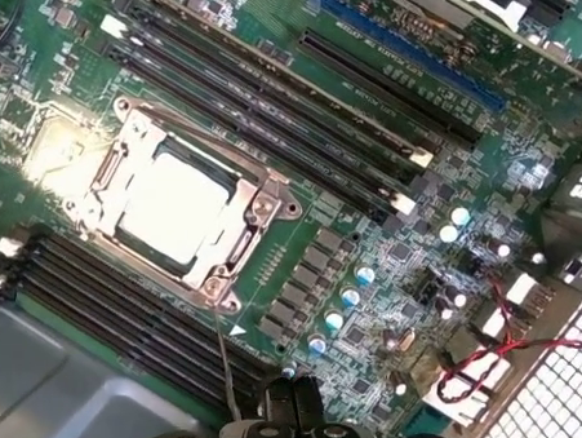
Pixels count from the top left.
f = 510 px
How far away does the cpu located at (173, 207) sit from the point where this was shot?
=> About 9.4 inches
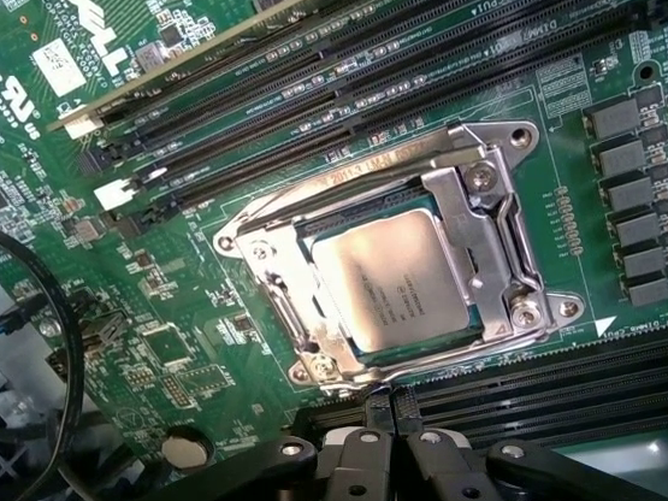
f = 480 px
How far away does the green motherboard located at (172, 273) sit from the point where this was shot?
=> About 6.5 inches
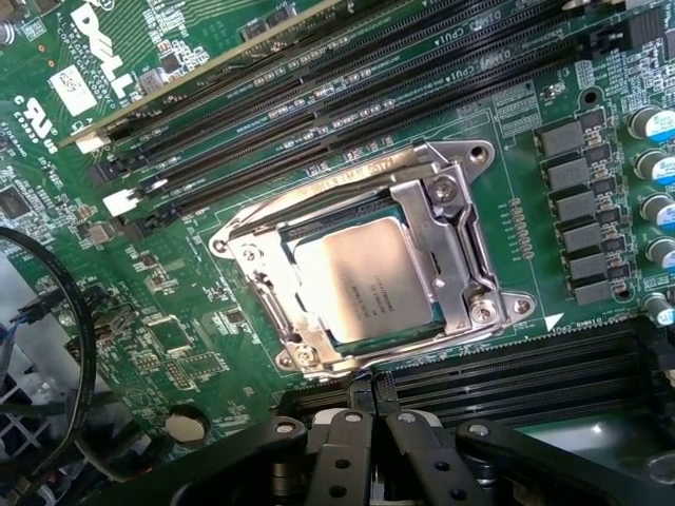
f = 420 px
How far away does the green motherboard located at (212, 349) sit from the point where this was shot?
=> About 7.0 inches
